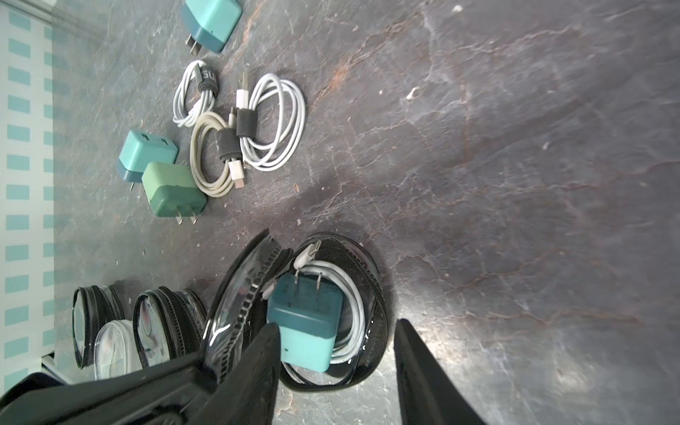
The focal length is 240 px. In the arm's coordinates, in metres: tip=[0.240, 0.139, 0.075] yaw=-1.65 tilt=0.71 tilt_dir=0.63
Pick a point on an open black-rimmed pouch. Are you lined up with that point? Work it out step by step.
Open black-rimmed pouch: pixel (371, 294)
Going straight down, the gripper lands at: (381, 300)
Offset right in the image ≈ -0.006 m
Offset up in the image ≈ 0.003 m
Image right, in the arm's axes = (cos(yaw), sin(yaw)) = (cos(-1.65), sin(-1.65)) = (-0.079, -0.997)
Image up, in the arm's axes = (-sin(yaw), cos(yaw)) = (0.997, -0.079)
Move = offset right × image right + offset up × image up = -0.006 × (-0.079, -0.997) + 0.003 × (0.997, -0.079) = (0.003, 0.006) m
Target = tip + move = (0.240, 0.139) + (0.003, 0.006) = (0.243, 0.145) m
Distance to move = √(0.003² + 0.006²) = 0.007 m
Lined up (within 0.02 m)? 0.007 < 0.02, so yes
